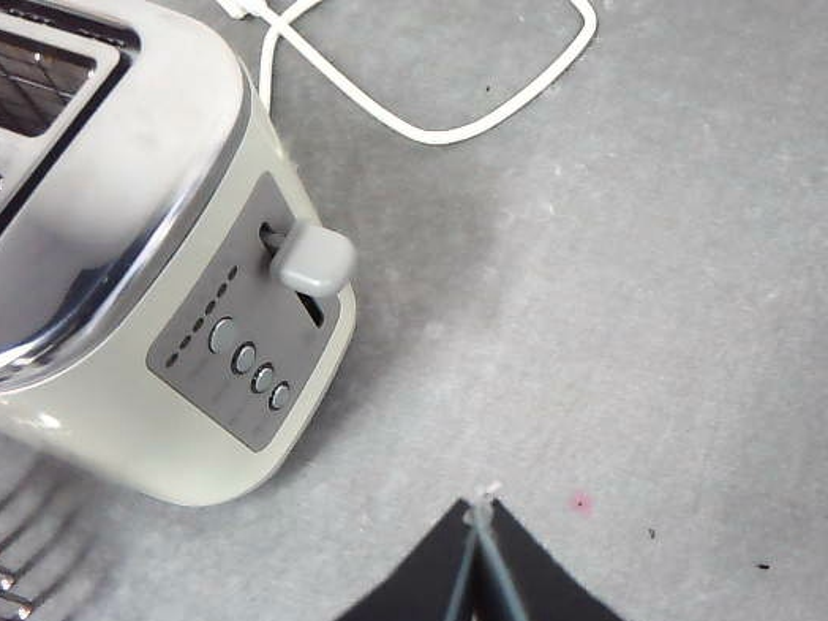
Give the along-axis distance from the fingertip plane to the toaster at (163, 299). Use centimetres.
Projected onto the approach axis, the distance from the fingertips to the toaster at (163, 299) comes to 10.7 cm.

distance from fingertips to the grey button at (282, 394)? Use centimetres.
From the fingertips, the distance to the grey button at (282, 394) comes to 21.0 cm.

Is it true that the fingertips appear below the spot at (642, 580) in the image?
No.

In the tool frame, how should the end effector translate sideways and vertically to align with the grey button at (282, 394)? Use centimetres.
The in-plane displacement from the gripper axis to the grey button at (282, 394) amounts to 9.2 cm left and 5.1 cm down.

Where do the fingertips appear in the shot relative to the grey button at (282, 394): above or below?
In the shot, the fingertips are below the grey button at (282, 394).

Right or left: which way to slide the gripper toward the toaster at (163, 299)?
In the photo, the toaster at (163, 299) is found to the left of the gripper.

